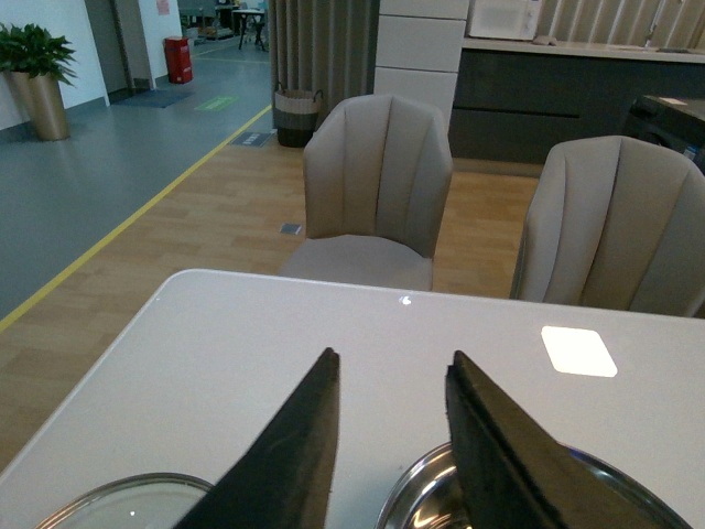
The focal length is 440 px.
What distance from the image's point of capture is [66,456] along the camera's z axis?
477 mm

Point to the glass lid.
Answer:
[121,500]

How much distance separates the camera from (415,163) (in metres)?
1.361

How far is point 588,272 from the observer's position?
117.1 centimetres

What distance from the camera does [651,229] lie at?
3.541 ft

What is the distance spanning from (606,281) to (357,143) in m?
0.824

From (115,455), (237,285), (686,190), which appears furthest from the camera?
(686,190)

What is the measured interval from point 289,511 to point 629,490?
15.01 inches

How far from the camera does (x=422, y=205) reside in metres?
1.387

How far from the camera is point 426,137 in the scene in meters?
1.304

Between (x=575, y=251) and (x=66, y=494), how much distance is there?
3.728 ft

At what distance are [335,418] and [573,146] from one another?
1.189 metres

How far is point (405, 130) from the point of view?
1.339 meters

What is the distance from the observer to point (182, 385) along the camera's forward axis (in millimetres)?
575

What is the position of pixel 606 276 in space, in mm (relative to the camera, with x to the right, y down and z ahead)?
(676, 14, 1158)

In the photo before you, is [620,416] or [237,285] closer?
[620,416]

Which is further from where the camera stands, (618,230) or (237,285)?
(618,230)

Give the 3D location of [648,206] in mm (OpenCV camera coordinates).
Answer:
(728, -157, 1068)
